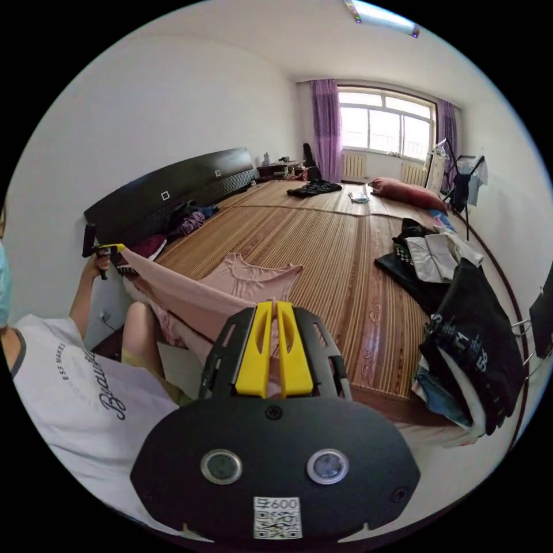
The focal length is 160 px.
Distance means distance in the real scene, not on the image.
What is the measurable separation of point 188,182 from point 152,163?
1.489 feet

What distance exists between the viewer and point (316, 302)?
1.880ft

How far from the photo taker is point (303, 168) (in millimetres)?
2553

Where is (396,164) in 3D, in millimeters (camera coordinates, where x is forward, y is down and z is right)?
(2532, -2786, 2882)

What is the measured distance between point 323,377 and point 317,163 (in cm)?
469.0

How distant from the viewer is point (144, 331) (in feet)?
2.030

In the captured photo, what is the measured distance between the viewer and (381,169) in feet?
9.236

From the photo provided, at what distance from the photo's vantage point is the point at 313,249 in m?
0.792

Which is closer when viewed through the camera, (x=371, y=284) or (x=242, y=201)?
(x=371, y=284)

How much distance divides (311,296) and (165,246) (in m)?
1.178

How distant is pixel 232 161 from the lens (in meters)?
1.806

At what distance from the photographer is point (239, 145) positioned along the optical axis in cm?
181.9

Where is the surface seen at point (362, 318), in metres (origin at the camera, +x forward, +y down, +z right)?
(0.466, 0.113, 0.284)

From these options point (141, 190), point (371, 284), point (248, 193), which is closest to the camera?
point (371, 284)

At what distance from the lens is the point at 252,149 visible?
2.031 meters

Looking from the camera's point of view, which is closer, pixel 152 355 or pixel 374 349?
pixel 374 349

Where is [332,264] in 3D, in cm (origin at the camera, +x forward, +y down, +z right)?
(69.7, -8.4, 26.5)

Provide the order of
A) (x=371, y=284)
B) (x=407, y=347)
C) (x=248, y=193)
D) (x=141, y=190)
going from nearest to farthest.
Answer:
1. (x=407, y=347)
2. (x=371, y=284)
3. (x=141, y=190)
4. (x=248, y=193)

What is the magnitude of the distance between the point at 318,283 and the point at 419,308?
0.404 m

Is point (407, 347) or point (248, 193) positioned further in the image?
point (248, 193)

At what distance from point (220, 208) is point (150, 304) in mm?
1139

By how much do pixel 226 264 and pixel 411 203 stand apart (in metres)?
1.585

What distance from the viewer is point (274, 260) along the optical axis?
78.0cm
